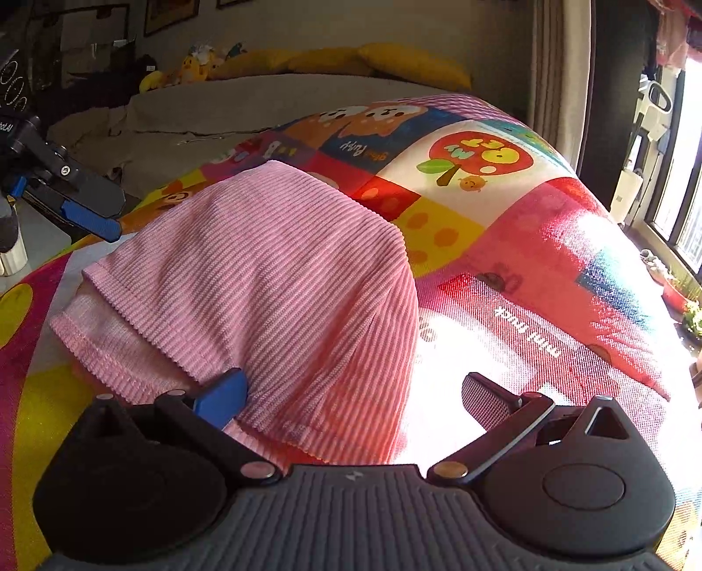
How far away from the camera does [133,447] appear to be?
0.06m

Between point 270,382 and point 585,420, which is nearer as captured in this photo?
point 585,420

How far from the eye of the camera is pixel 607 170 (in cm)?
76.1

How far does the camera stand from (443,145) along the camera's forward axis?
1.283 ft

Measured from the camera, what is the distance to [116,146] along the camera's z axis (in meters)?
1.23

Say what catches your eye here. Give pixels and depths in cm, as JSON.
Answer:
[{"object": "grey bed", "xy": [272, 106], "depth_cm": 125.0}, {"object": "pink ribbed garment", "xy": [272, 281], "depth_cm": 16.7}, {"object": "patchwork play mat", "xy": [505, 246], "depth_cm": 26.9}]

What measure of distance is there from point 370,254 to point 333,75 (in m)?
1.25

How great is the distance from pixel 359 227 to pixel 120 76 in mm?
2863

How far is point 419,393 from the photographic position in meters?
0.18

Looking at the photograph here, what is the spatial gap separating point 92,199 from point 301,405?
14.7 centimetres

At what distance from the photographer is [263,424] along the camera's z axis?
0.13m

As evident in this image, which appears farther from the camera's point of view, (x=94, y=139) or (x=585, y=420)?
(x=94, y=139)

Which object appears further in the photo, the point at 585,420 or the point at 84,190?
the point at 84,190

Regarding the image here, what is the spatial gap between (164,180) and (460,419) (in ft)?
3.44

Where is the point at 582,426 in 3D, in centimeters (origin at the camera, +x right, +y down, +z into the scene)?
(5.9, 3.4, 6.6)

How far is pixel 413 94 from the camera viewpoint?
100.3 centimetres

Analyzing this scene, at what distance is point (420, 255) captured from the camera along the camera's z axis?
297 millimetres

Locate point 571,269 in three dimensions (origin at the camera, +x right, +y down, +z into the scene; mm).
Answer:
(178, -23, 227)
